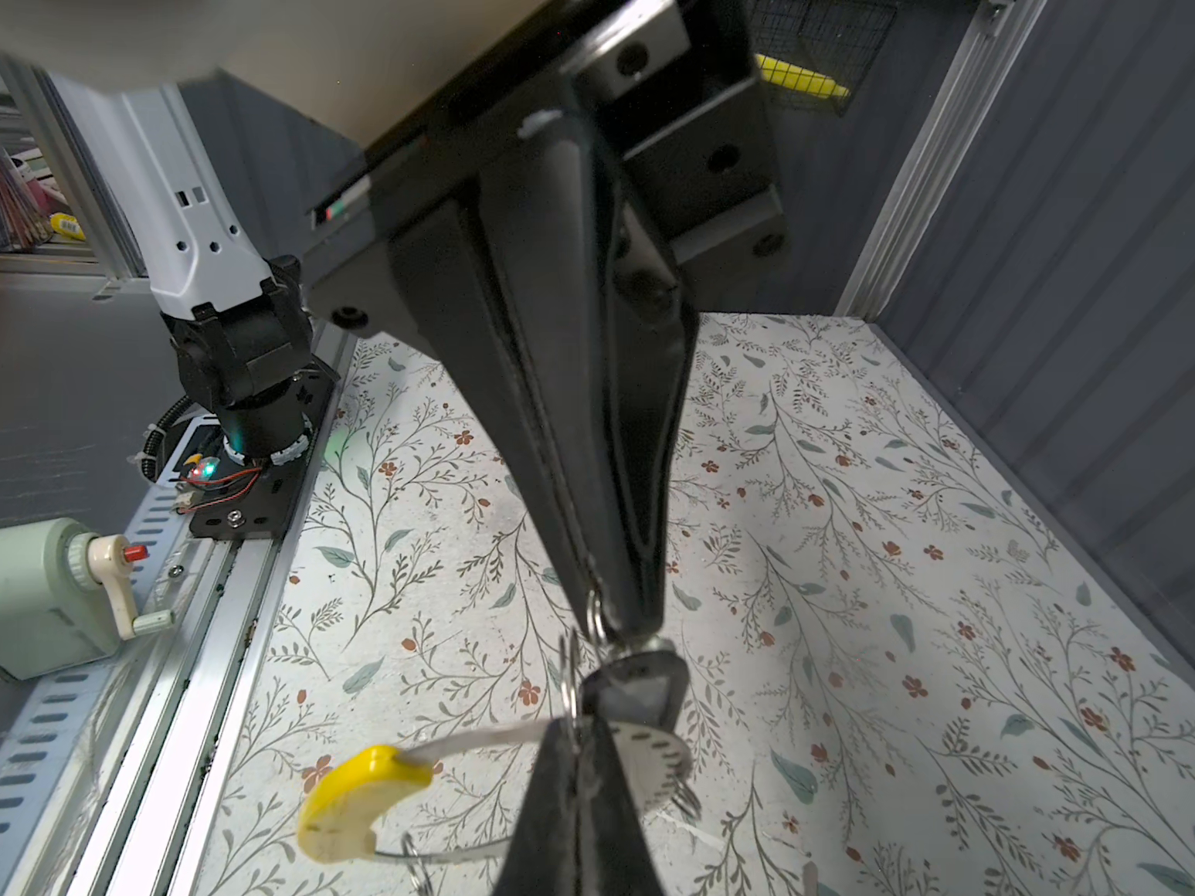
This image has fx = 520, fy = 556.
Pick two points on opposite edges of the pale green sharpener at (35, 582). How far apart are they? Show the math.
Physical size: about 9.1 cm
Opposite edges: (20, 525), (59, 669)
Size in the image = sqrt((59 - 20)^2 + (669 - 525)^2) = 149 px
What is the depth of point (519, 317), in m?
0.09
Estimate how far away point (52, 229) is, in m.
0.69
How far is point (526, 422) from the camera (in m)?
0.09
